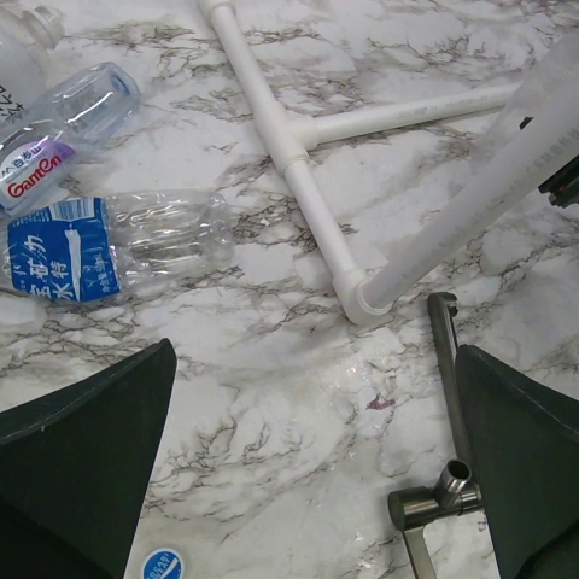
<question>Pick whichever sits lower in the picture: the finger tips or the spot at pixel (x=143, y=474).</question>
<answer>The spot at pixel (x=143, y=474)</answer>
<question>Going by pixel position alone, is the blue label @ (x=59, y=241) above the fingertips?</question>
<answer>Yes</answer>
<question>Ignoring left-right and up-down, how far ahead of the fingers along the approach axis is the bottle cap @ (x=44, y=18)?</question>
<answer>0.353 m</answer>
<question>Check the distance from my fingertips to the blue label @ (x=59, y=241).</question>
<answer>0.293 m</answer>
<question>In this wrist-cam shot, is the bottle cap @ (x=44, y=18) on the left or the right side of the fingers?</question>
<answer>Left</answer>
